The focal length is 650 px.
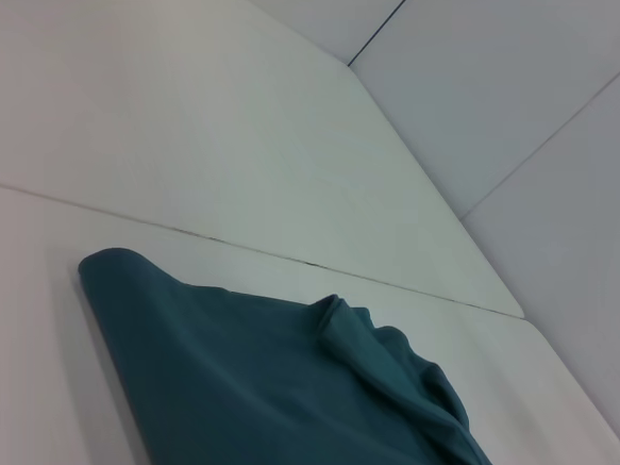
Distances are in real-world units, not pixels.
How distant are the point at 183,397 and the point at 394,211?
51.8 cm

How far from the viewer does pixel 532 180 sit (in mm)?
931

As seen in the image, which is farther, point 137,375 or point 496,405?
point 496,405

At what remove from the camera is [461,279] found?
31.46 inches

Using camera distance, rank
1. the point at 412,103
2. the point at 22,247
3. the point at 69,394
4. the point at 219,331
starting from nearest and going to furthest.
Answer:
the point at 69,394 → the point at 22,247 → the point at 219,331 → the point at 412,103

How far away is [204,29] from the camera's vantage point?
773mm

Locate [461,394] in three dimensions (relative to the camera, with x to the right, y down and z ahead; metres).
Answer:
(0.133, 0.143, 0.572)

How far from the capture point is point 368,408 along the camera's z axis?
1.429 ft

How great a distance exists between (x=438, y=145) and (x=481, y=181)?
100mm

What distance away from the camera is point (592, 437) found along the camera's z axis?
2.414 ft

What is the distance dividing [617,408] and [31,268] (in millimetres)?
739

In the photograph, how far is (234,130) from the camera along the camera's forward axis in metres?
0.630

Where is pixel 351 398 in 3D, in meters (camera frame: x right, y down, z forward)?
(0.028, 0.111, 0.431)

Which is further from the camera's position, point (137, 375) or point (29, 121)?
point (29, 121)

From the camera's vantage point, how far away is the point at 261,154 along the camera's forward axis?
63.5 cm

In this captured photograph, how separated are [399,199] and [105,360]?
57.8 cm

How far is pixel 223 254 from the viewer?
1.520 feet

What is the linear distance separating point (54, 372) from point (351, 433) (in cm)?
17.6

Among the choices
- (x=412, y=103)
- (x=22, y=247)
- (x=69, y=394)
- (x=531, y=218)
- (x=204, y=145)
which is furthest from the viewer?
(x=412, y=103)

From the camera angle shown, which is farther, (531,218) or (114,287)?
(531,218)

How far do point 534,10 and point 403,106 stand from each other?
0.800ft

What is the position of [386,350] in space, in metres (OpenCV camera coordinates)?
(0.058, 0.090, 0.493)

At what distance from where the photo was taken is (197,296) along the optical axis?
0.401 meters
